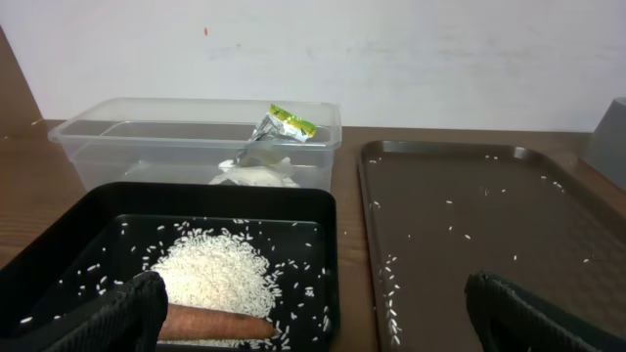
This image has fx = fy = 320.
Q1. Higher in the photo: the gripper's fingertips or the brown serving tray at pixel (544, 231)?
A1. In the photo, the brown serving tray at pixel (544, 231) appears higher than the gripper's fingertips.

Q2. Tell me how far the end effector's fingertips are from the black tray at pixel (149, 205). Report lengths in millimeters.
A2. approx 335 mm

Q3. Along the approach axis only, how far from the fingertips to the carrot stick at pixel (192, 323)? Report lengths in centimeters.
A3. Something like 9.2 cm.

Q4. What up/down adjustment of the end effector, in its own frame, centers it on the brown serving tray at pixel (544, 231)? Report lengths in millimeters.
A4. It's 143 mm down.

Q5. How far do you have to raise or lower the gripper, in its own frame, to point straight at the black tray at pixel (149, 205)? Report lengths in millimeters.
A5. The up/down move of the end effector in its own frame that lines it up with the black tray at pixel (149, 205) is 121 mm down.

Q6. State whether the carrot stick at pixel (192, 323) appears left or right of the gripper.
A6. My answer: left.

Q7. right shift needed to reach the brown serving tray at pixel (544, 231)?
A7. yes

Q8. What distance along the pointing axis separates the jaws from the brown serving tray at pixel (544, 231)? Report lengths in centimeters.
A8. 22.6 cm ahead.

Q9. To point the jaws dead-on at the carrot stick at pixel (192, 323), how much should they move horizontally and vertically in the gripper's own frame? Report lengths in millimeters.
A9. Move the gripper 91 mm left and 130 mm down.

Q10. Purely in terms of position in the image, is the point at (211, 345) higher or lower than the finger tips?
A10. The point at (211, 345) is lower in the image.

